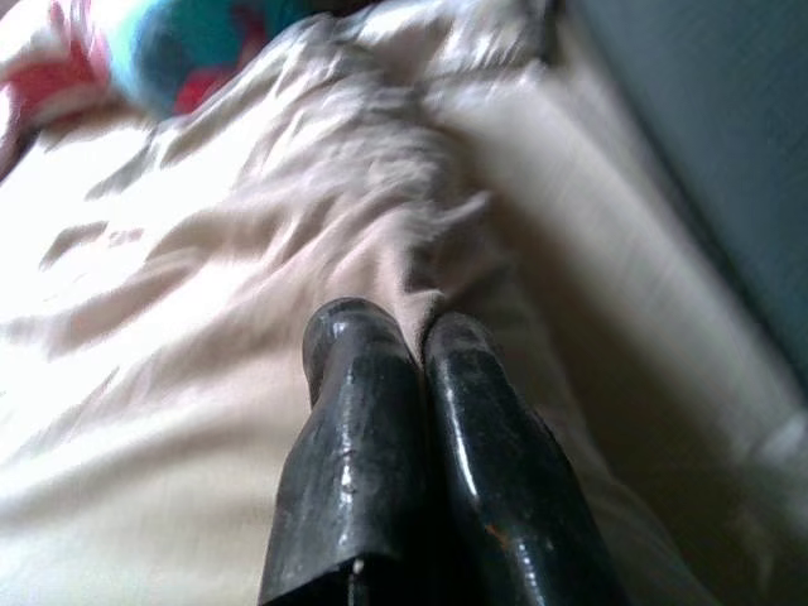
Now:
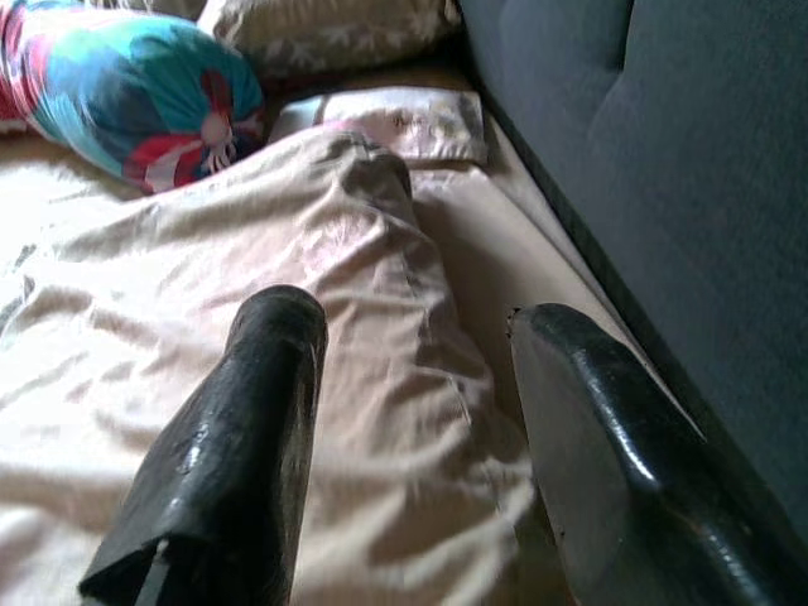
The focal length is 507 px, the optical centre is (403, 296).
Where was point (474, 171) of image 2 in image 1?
[523, 77]
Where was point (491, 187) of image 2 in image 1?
[541, 93]
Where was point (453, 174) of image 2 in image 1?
[498, 86]
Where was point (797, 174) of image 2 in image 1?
out of view
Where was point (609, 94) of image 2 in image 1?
out of view
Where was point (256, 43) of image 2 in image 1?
out of view
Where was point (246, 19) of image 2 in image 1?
out of view
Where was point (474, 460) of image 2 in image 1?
hidden
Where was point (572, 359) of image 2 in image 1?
on the gripper
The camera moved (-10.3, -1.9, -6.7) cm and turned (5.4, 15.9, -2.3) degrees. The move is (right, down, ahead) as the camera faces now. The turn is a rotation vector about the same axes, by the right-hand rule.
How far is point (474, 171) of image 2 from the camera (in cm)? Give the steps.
Same point in image 1: (523, 77)
Lens distortion: small
Without the rotation = (523, 77) rotated by (-5.4, -15.9, 2.3) degrees = (386, 139)
Shift in x = 386 - 474 = -88 px
Pixels from centre = 386 - 403 = -17 px
Depth = (focal length * move right - pixels from centre * move ahead) / shift = (507 * (-10.3) - (-17) * (-6.7)) / (-88) = (-5222.1 - 113.9) / (-88) = -5336 / (-88) = 60.6 cm
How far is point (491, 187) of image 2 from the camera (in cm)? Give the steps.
Same point in image 1: (541, 93)
Lens distortion: small
Without the rotation = (541, 93) rotated by (-5.4, -15.9, 2.3) degrees = (402, 156)
Shift in x = 402 - 491 = -89 px
Pixels from centre = 402 - 403 = -1 px
Depth = (focal length * move right - pixels from centre * move ahead) / shift = (507 * (-10.3) - (-1) * (-6.7)) / (-89) = (-5222.1 - 6.7) / (-89) = -5228.8 / (-89) = 58.8 cm
